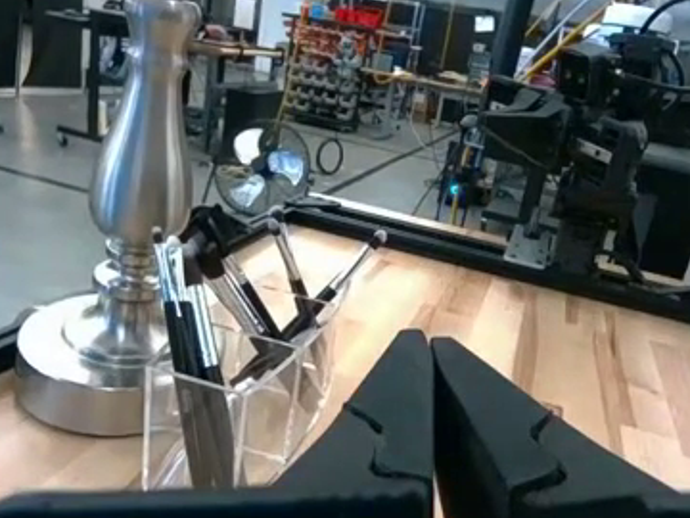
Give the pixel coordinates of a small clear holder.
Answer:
(242, 405)

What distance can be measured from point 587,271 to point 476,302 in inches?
6.18

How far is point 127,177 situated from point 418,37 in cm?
355.4

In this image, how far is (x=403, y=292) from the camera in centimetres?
48.4

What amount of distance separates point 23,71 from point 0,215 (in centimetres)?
178.4

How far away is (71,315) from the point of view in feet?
1.22

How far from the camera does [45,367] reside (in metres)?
0.34

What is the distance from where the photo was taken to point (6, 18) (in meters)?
3.63

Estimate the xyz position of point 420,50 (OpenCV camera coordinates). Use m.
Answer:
(0.451, -1.229, 3.634)

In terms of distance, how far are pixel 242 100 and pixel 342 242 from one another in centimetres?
299.5

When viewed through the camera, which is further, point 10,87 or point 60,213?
point 10,87

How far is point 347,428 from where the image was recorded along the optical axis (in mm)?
71

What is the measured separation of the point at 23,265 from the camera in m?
2.12

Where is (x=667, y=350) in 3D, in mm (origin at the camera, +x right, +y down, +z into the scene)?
(246, 69, 458)

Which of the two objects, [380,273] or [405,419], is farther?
[380,273]

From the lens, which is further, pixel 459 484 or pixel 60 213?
pixel 60 213

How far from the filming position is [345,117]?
3.73 meters

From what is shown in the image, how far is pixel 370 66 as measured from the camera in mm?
3692
